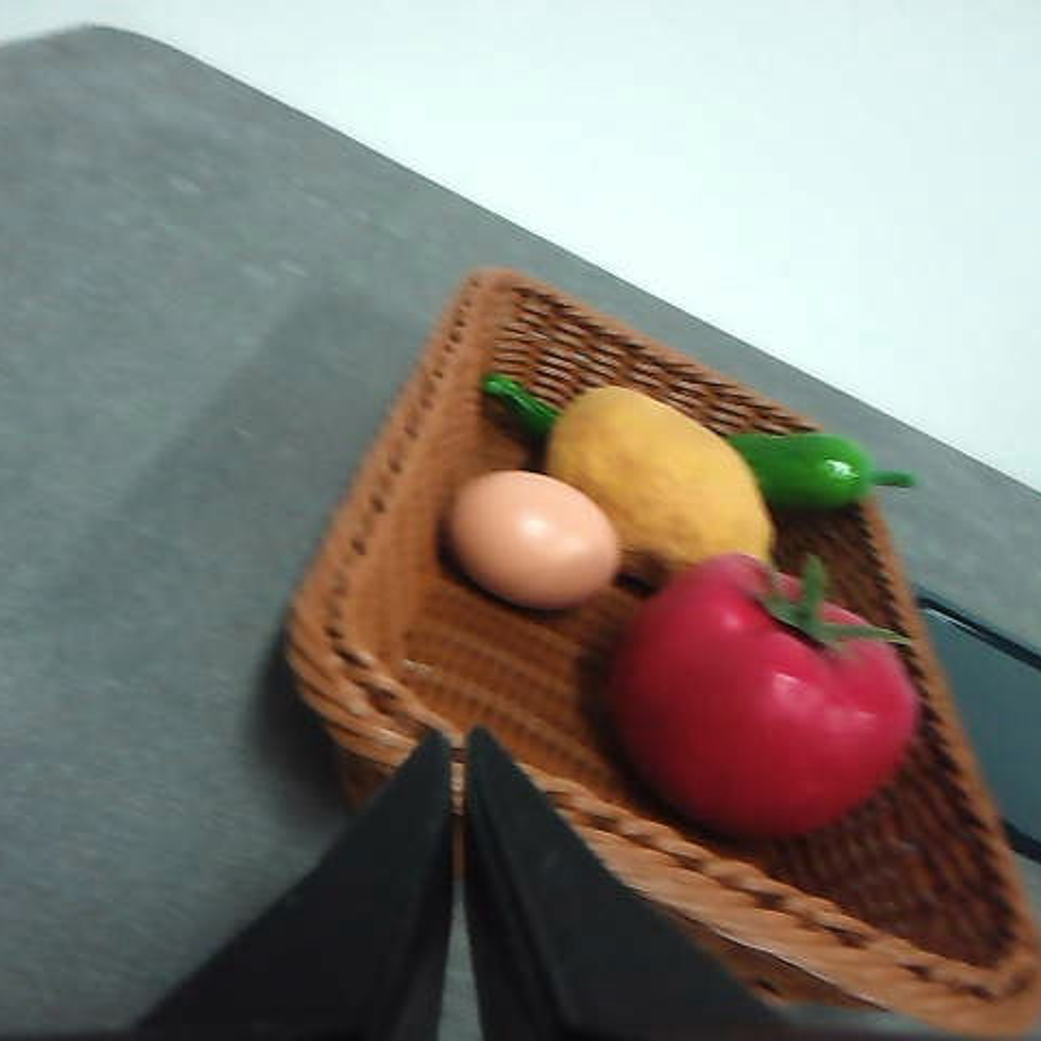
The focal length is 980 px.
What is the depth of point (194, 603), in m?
0.285
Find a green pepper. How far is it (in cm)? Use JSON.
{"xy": [807, 467], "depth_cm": 39.7}
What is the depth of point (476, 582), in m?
0.332
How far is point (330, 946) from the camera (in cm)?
7.7
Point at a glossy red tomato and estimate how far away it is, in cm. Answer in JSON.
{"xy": [760, 699], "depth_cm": 25.2}
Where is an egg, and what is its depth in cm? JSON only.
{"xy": [534, 538], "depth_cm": 31.1}
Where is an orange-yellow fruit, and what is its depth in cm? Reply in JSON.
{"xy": [660, 471], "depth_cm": 34.4}
